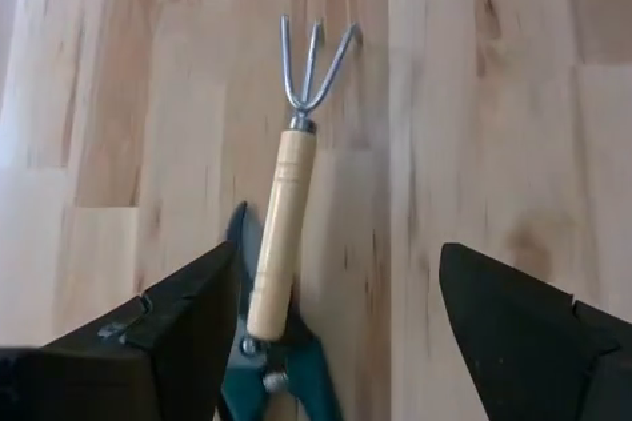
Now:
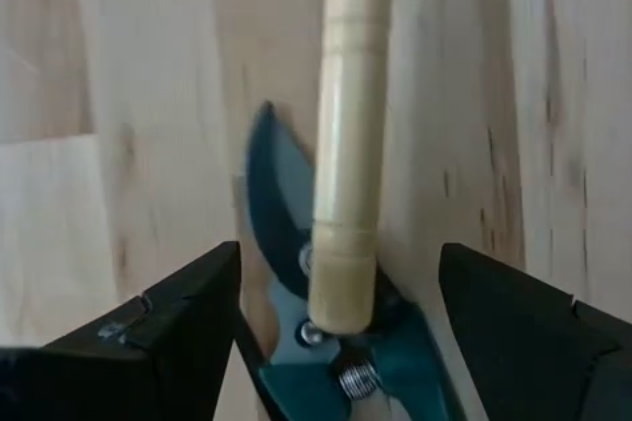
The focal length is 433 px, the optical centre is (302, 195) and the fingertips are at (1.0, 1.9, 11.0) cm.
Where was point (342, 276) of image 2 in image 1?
[267, 304]
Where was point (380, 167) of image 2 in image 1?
[298, 247]
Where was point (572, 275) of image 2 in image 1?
[419, 329]
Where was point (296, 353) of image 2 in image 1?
[239, 360]
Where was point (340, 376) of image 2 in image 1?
[263, 377]
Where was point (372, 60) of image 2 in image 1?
[297, 187]
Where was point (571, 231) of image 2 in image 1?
[419, 302]
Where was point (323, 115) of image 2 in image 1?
[269, 213]
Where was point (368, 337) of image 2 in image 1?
[284, 351]
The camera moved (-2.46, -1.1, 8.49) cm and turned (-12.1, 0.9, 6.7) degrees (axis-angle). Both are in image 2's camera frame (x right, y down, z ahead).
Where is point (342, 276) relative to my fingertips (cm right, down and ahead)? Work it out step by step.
In image 1: (267, 304)
Lens distortion: small
With the camera's turn undone = (267, 304) rotated by (12.1, -0.9, -6.7) degrees = (269, 214)
Parallax in x = 269 - 342 = -73 px
Pixels from centre = 269 - 302 = -33 px
Depth = (focal length * move right - pixels from centre * move ahead) / parallax = (433 * (-2.46) - (-33) * 8.49) / (-73) = (-1065.18 - (-280.17)) / (-73) = -785.01 / (-73) = 10.8 cm
Right of the camera = (x - centre x) * depth / focal length = (342 - 302) * 10.8 / 433 = 1.0 cm
Down from the camera = (y - centre y) * depth / focal length = (276 - 195) * 10.8 / 433 = 2.0 cm
From the fingertips = (right, down, depth) - fingertips = (1.0, 2.0, 10.8) - (1.0, 1.9, 11.0) = (0.0, 0.1, -0.2) cm
If I closed now, would that point be between the fingertips? yes
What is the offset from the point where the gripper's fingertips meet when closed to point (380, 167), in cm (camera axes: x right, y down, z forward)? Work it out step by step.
In image 1: (298, 247)
Lens distortion: small
With the camera's turn undone = (298, 247) rotated by (12.1, -0.9, -6.7) degrees = (292, 156)
Parallax in x = 292 - 380 = -88 px
Pixels from centre = 292 - 302 = -10 px
Depth = (focal length * move right - pixels from centre * move ahead) / parallax = (433 * (-2.46) - (-10) * 8.49) / (-88) = (-1065.18 - (-84.9)) / (-88) = -980.28 / (-88) = 11.1 cm
Right of the camera = (x - centre x) * depth / focal length = (380 - 302) * 11.1 / 433 = 2.0 cm
Down from the camera = (y - centre y) * depth / focal length = (167 - 195) * 11.1 / 433 = -0.7 cm
From the fingertips = (right, down, depth) - fingertips = (2.0, -0.7, 11.1) - (1.0, 1.9, 11.0) = (1.0, -2.6, 0.1) cm
If I closed now, would that point be between the fingertips? no
